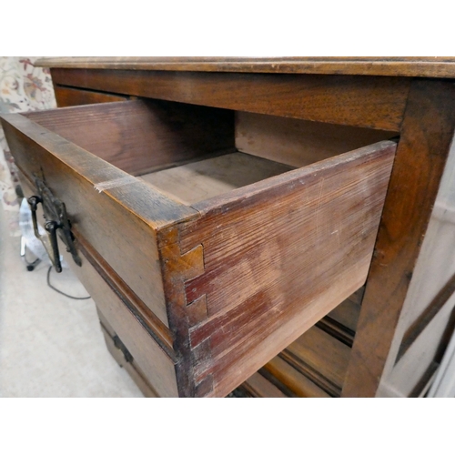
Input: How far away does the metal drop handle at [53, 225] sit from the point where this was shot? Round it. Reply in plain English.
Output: Looks like 57 cm.
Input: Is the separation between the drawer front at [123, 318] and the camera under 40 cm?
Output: No
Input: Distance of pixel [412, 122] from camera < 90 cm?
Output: Yes
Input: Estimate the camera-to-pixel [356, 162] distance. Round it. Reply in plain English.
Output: I'd estimate 48 cm.
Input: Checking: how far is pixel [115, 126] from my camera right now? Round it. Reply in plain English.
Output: That's 77 cm.
